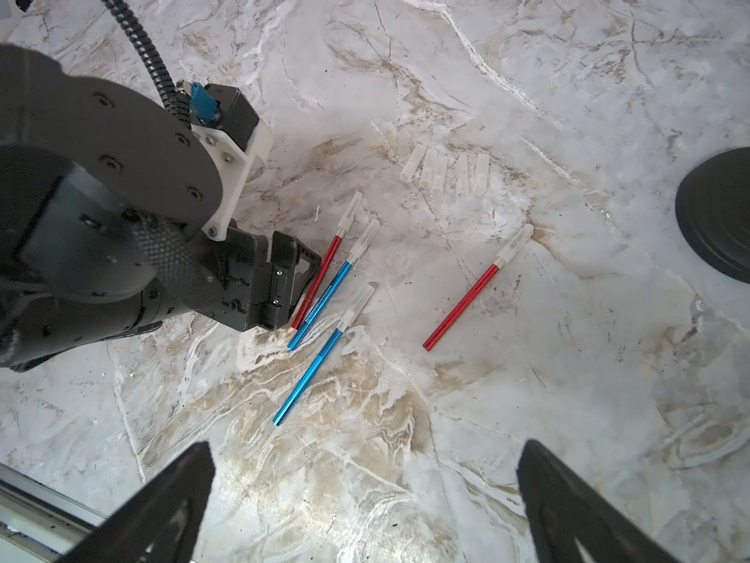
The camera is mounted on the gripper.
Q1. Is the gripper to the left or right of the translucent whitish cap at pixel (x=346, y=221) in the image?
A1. Right.

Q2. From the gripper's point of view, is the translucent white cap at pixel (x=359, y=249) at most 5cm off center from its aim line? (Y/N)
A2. Y.

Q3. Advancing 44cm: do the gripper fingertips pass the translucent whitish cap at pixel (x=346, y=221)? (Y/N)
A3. Y.

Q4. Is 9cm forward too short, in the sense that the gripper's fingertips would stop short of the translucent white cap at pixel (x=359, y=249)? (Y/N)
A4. Y.

